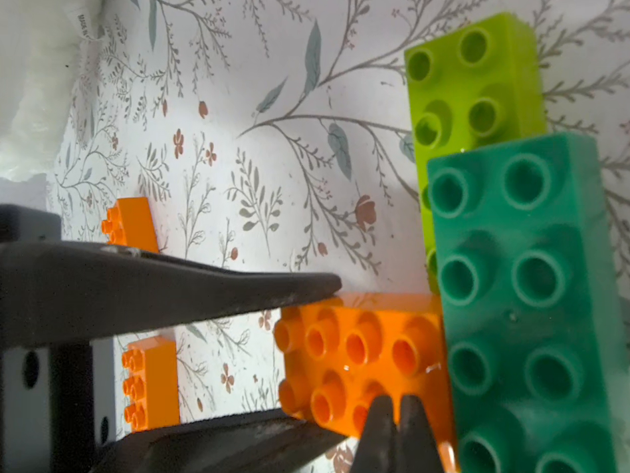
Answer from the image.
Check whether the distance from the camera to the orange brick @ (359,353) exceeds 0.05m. Yes
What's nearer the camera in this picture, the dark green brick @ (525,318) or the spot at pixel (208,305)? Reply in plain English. The dark green brick @ (525,318) and the spot at pixel (208,305) differ in depth, and the closer of them is the dark green brick @ (525,318).
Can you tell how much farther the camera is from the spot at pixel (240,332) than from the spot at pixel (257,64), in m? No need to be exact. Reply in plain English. With the spot at pixel (257,64) set to zero depth, the spot at pixel (240,332) sits at 0.03m.
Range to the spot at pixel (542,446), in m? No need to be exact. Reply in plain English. In this image, the depth of the spot at pixel (542,446) is roughly 0.08m.
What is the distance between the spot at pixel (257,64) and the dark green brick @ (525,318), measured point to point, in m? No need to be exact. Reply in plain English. The actual distance between the spot at pixel (257,64) and the dark green brick @ (525,318) is close to 0.18m.
